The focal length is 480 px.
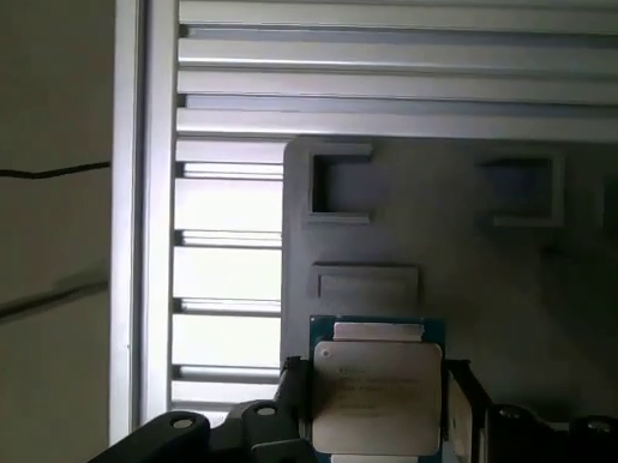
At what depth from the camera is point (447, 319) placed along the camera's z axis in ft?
0.86

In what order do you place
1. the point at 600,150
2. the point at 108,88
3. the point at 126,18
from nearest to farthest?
the point at 600,150, the point at 126,18, the point at 108,88

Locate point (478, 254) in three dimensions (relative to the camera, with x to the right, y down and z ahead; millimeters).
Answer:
(95, 13, 260)

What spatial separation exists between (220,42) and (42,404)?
1190mm

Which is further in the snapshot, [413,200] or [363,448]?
[413,200]

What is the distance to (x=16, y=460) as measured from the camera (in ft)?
3.89

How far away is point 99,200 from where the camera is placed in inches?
44.83

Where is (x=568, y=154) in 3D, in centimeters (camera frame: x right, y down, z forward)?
(14.6, -4.4, 25.7)

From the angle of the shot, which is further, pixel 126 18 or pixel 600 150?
pixel 126 18

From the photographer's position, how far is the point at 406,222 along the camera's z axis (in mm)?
263

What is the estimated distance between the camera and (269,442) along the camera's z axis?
100 mm

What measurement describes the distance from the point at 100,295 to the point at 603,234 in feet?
3.65

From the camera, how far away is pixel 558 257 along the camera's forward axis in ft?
0.78

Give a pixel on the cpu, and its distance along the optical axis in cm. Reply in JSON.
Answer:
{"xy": [377, 400], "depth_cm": 15.4}

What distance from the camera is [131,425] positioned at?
11.24 inches

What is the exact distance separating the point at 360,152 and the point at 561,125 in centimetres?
12.5

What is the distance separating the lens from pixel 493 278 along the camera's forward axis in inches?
10.24

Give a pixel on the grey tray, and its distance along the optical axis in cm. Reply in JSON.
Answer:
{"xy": [519, 300], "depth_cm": 25.9}

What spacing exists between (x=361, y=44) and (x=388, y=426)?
205 millimetres
